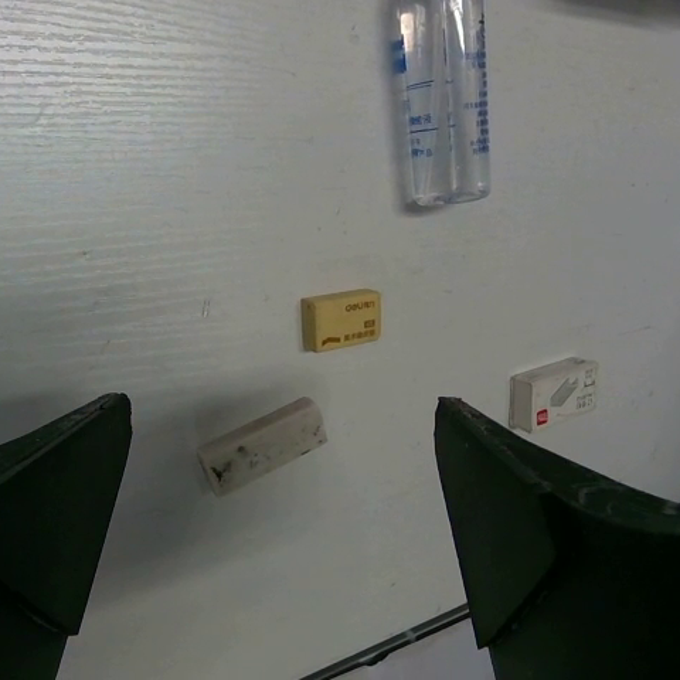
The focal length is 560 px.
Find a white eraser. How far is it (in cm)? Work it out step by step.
Pixel: (289, 432)
Opposite edges: (205, 473), (321, 418)
Size in the image = √((321 − 205)² + (473 − 418)²) = 128 px
Physical size ≈ 5.5 cm
Depth = focal length × physical size / size in the image = 560 × 5.5 / 128 = 24.1 cm
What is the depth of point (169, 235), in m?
0.203
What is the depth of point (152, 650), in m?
0.242
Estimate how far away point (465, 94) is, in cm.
21.6
